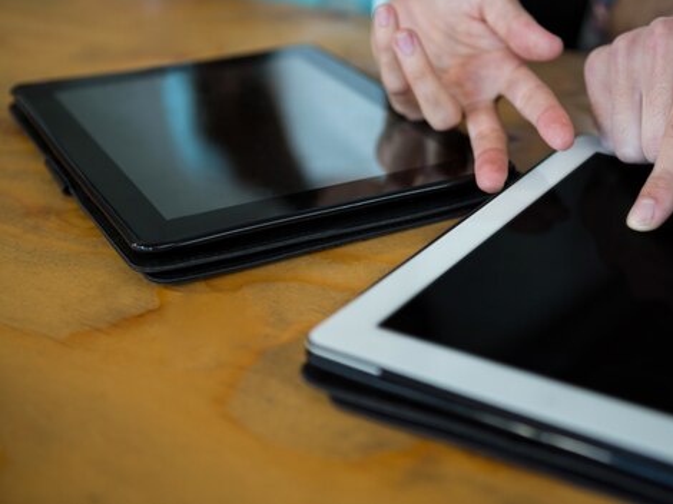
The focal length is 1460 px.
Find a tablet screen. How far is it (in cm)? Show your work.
Location: (248, 132)
Edge pixels: (79, 123), (463, 155)
Size in the image = √((463 − 79)² + (155 − 123)²) = 385 px
Actual size ≈ 19.9 cm
Depth = focal length × actual size / size in the image = 1460 × 19.9 / 385 = 75.5 cm
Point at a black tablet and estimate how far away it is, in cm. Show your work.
Location: (241, 158)
Edge pixels: (35, 136), (468, 171)
Size in the image = √((468 − 35)² + (171 − 136)²) = 434 px
Actual size ≈ 21.6 cm
Depth = focal length × actual size / size in the image = 1460 × 21.6 / 434 = 72.7 cm
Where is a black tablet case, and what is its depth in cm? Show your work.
Location: (272, 236)
Edge pixels: (62, 189), (513, 172)
Size in the image = √((513 − 62)² + (189 − 172)²) = 451 px
Actual size ≈ 20.8 cm
Depth = focal length × actual size / size in the image = 1460 × 20.8 / 451 = 67.3 cm
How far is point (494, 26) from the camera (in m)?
0.796
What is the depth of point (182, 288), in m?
0.644
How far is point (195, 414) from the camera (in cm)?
57.0
